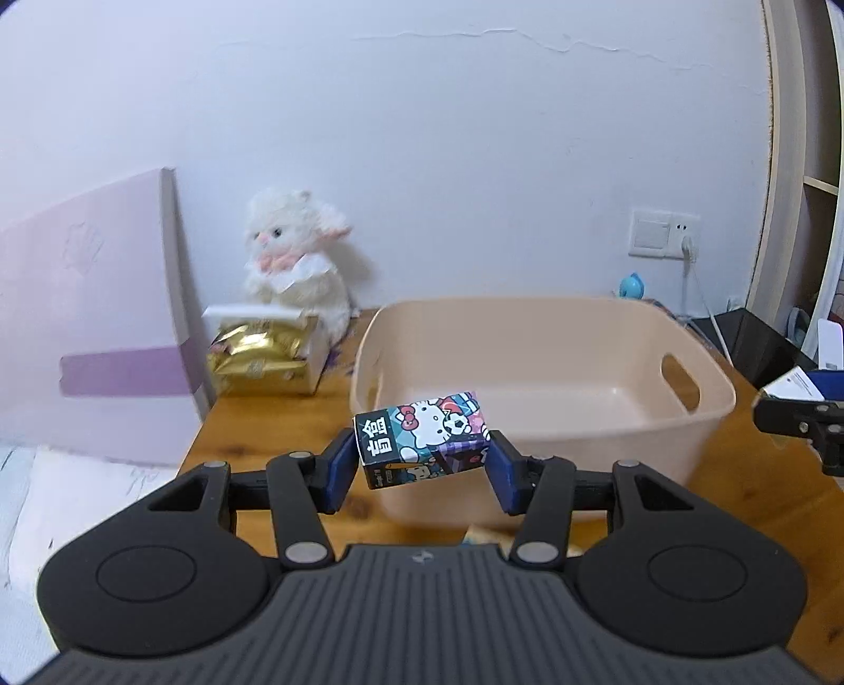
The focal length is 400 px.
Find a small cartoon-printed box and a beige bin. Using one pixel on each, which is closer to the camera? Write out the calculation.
Small cartoon-printed box: at (441, 436), depth ≈ 13.9 cm
Beige bin: at (567, 374), depth ≈ 42.8 cm
Compare the depths: 13.9 < 42.8
Closer: small cartoon-printed box
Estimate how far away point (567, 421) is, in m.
0.394
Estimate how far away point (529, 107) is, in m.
0.515
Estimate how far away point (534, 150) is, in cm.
55.1
